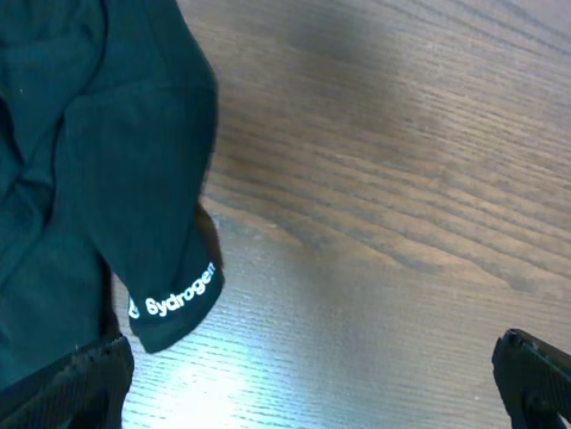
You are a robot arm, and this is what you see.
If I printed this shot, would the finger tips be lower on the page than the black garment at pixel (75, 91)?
yes
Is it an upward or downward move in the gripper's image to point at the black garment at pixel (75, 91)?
up
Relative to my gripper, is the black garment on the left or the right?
left
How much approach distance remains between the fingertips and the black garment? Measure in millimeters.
183 millimeters
